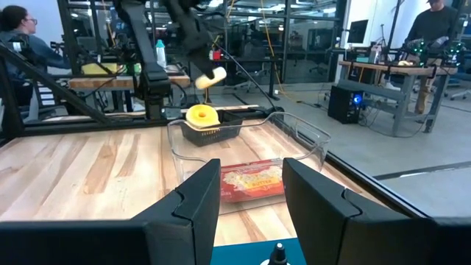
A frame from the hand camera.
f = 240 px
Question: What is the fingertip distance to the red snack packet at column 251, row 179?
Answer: 0.31 m

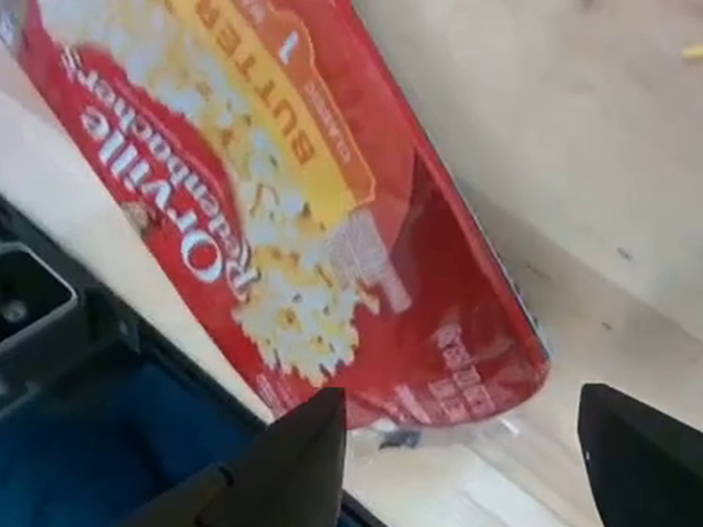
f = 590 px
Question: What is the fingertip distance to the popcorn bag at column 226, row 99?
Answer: 0.08 m

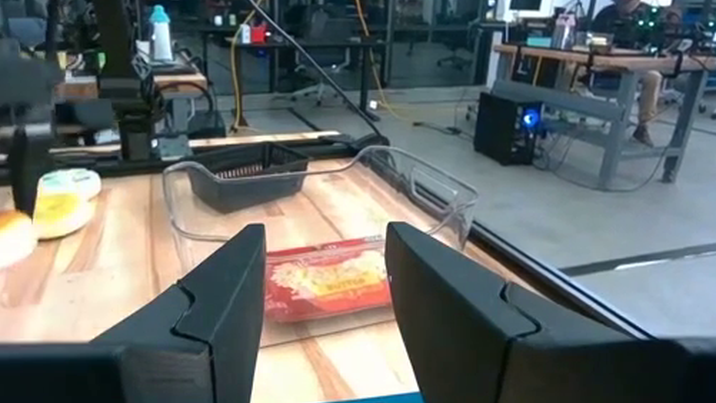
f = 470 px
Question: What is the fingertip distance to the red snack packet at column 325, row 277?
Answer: 0.31 m

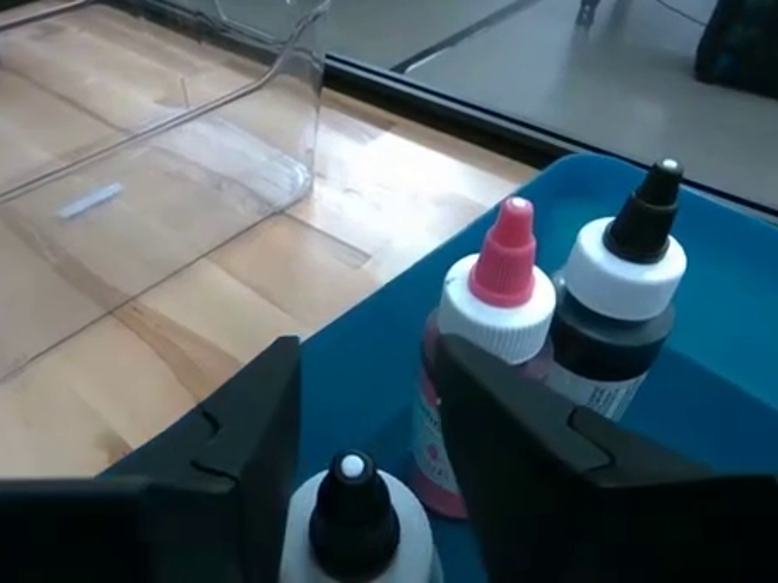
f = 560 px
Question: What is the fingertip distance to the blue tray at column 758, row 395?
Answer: 0.20 m

